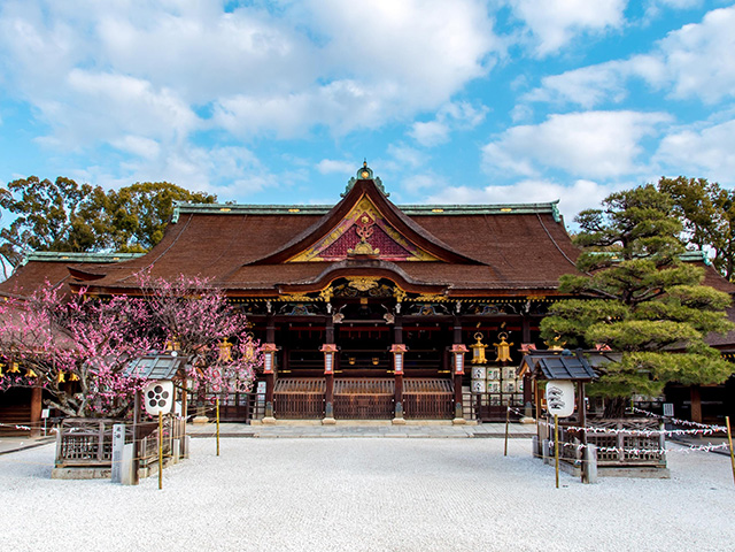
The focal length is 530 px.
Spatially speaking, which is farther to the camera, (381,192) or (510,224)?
(510,224)

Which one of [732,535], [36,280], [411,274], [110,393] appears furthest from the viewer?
[36,280]

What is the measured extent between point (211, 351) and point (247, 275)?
2745mm

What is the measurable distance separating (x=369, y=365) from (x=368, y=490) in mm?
11018

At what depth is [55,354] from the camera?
36.6 feet

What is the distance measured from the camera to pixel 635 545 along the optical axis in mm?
6090

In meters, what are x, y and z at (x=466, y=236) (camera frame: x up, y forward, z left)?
(1.64, 21.69, -4.10)

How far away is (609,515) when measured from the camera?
725 centimetres

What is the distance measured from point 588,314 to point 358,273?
24.1 feet

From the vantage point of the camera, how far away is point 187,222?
75.4ft

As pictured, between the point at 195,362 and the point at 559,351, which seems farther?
the point at 195,362

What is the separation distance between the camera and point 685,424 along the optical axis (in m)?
15.6

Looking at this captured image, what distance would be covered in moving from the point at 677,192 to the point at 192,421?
89.6 feet

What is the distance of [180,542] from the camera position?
6133 mm

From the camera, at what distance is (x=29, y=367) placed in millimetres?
10406

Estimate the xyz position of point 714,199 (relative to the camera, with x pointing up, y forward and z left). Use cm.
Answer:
(418, 2873, -1901)

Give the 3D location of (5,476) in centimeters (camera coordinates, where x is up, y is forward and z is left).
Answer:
(-368, 965, 666)

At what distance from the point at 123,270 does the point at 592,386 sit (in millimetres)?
15221

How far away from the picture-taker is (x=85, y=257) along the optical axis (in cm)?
2248

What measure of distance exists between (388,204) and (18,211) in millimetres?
28312

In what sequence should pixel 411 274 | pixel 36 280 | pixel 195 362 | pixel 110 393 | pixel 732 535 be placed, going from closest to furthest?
pixel 732 535
pixel 110 393
pixel 195 362
pixel 411 274
pixel 36 280

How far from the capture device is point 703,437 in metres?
14.9
